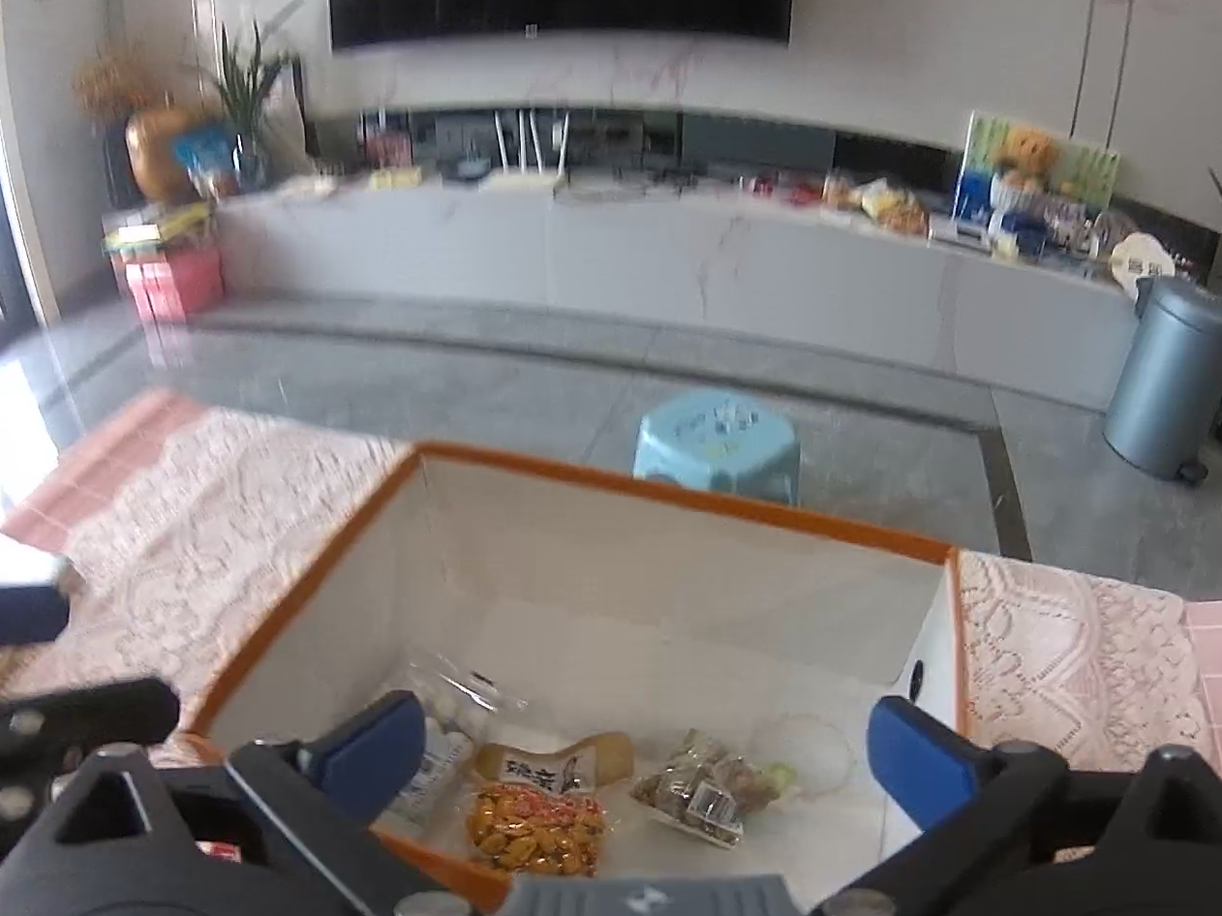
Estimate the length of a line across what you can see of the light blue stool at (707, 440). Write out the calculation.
Real size ≈ 24.3 cm
Edges: (640, 429), (800, 455)
Apparent size = √((800 - 640)² + (455 - 429)²) = 162 px
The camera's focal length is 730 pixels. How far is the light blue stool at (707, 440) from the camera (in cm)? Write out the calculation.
Distance from the camera = focal length × real size / apparent size = 730 × 24.3 / 162 = 109.5 cm
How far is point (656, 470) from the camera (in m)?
1.071
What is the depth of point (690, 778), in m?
0.330
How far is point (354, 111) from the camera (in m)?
1.729
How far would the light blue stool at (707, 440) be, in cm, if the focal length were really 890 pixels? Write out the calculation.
Distance from the camera = focal length × real size / apparent size = 890 × 24.3 / 162 = 133.5 cm
